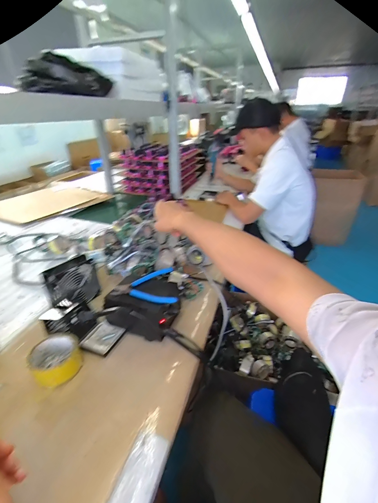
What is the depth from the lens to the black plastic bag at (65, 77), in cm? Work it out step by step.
Opposite edges: (18, 77), (113, 85)
True span across the line of sight: about 28.3 cm
Span in pixels = sqrt((113 - 18)^2 + (85 - 77)^2) = 95 px
Focal length: about 250 px
Depth = focal length * true span / span in pixels = 250 * 28.3 / 95 = 74.5 cm
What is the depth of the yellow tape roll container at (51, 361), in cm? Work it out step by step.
Opposite edges: (31, 373), (79, 346)
True span across the line of sight: about 10.5 cm
Span in pixels = sqrt((79 - 31)^2 + (373 - 346)^2) = 55 px
Depth = focal length * true span / span in pixels = 250 * 10.5 / 55 = 47.7 cm
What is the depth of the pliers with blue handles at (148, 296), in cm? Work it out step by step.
Opposite edges: (113, 289), (178, 300)
True span across the line of sight: about 15.1 cm
Span in pixels = sqrt((178 - 113)^2 + (300 - 289)^2) = 66 px
Depth = focal length * true span / span in pixels = 250 * 15.1 / 66 = 57.2 cm
